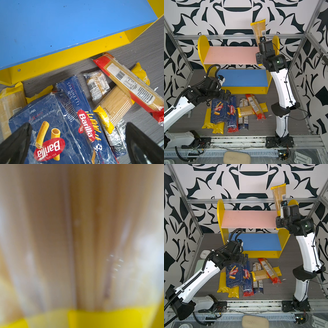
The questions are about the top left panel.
The red-ended bag @ [133, 86] sits on which side of the fingers, left or right?
right

How far is the spaghetti box @ [79, 101] from where the fingertips are? Round it.
20 centimetres

Test item: indicate whether the rigatoni box @ [54, 125] is located left or right of the gripper.
left

